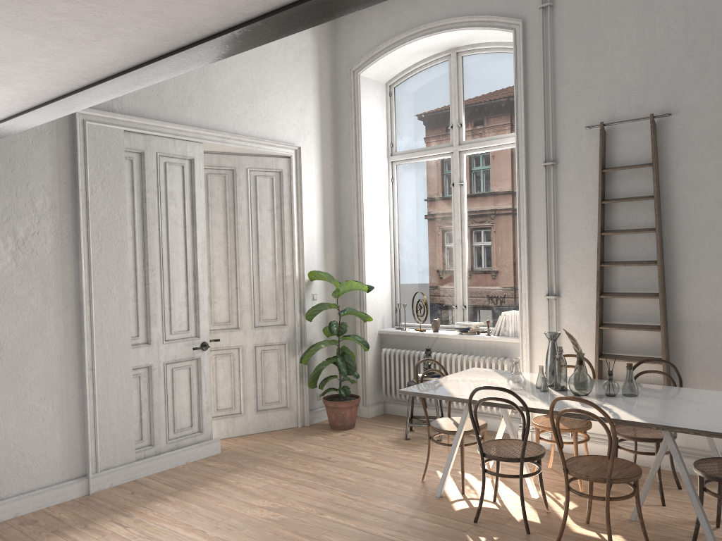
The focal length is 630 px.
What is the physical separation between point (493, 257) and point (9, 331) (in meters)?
4.35

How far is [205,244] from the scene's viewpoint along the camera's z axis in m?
5.65

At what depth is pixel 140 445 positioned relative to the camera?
5150 millimetres

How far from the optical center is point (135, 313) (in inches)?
202

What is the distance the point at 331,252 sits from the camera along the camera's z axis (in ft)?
22.7

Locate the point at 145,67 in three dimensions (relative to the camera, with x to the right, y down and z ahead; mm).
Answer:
(-800, -773, 2321)

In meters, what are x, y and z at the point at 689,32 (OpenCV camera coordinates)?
(2.48, -1.84, 4.73)

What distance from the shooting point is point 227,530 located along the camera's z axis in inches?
158

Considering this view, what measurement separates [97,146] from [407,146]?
133 inches

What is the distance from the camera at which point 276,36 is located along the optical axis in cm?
204

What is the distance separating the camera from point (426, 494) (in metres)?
4.54

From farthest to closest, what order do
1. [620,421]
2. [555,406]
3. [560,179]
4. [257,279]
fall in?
[257,279]
[560,179]
[555,406]
[620,421]

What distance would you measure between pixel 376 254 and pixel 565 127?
248cm

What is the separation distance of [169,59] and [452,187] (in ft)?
15.5

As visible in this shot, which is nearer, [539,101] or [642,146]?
[642,146]

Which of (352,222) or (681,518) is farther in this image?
(352,222)

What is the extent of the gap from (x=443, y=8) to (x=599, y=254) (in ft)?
9.36

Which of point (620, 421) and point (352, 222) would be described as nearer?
point (620, 421)

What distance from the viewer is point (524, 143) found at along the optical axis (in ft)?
18.2

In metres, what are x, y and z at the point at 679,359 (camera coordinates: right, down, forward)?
(2.47, 0.65, 4.85)

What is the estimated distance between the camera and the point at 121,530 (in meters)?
4.06

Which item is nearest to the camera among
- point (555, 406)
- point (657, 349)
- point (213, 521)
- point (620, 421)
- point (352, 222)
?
point (620, 421)

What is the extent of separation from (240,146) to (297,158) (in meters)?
0.76
